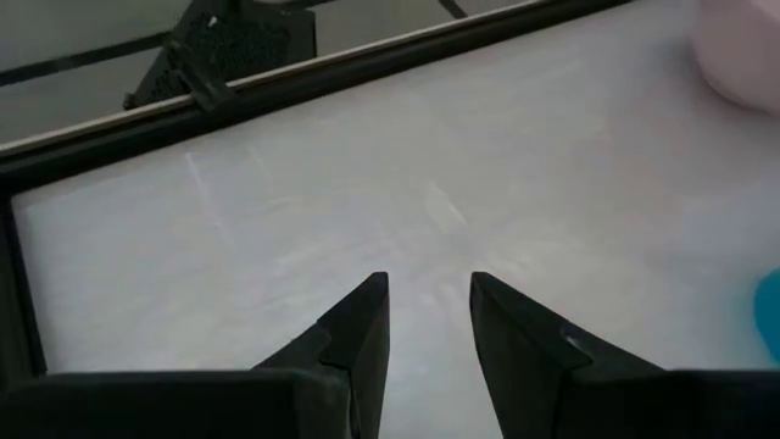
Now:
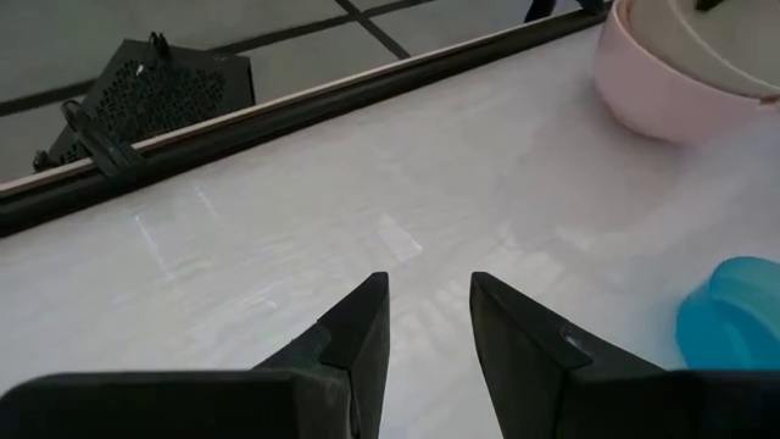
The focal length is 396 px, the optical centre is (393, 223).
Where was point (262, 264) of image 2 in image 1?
[340, 207]
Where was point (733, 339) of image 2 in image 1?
out of view
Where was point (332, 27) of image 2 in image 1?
out of view
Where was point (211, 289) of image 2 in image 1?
[292, 226]
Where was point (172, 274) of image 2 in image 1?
[257, 210]
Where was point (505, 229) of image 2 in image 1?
[580, 193]
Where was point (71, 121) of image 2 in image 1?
[172, 57]
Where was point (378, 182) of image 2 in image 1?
[452, 137]
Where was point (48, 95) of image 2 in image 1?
[123, 48]
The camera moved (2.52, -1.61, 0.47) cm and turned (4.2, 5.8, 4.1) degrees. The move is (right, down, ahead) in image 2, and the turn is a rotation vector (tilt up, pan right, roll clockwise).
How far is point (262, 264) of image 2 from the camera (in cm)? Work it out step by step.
Match in image 1: (340, 207)
Lens distortion: small
With the camera's turn undone = (340, 207) rotated by (-4.2, -5.8, -4.1) degrees = (299, 241)
Parallax in x = 299 - 262 = 37 px
Pixels from centre = 299 - 393 = -94 px
Depth = (focal length * move right - pixels from centre * move ahead) / parallax = (396 * 2.52 - (-94) * 0.47) / 37 = (997.92 - (-44.18)) / 37 = 1042.1 / 37 = 28.2 cm
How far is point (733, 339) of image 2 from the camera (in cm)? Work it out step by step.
Match in image 1: out of view, so can't triangulate
Depth ≈ 30.3 cm
